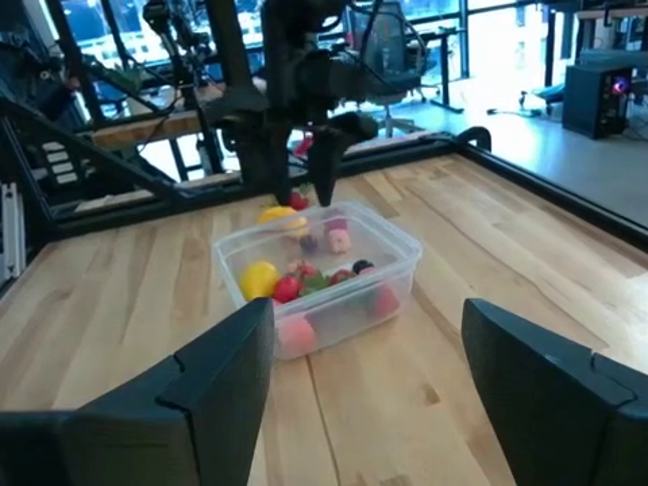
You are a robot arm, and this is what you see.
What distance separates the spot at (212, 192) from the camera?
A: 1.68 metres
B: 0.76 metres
B
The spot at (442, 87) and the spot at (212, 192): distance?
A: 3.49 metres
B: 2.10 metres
A
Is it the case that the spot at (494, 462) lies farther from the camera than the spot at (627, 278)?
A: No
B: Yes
A
